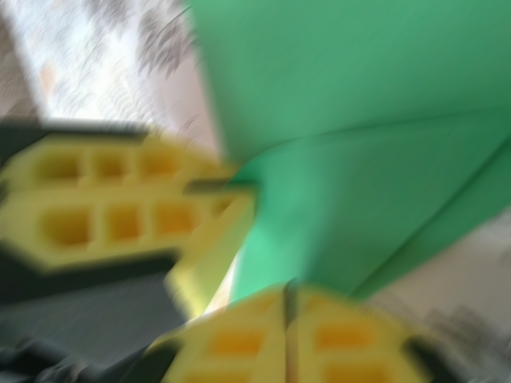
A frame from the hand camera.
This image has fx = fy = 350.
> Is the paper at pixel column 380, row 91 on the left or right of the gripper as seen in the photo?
right
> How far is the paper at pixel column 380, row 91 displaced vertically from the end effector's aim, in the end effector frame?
up 5.7 centimeters
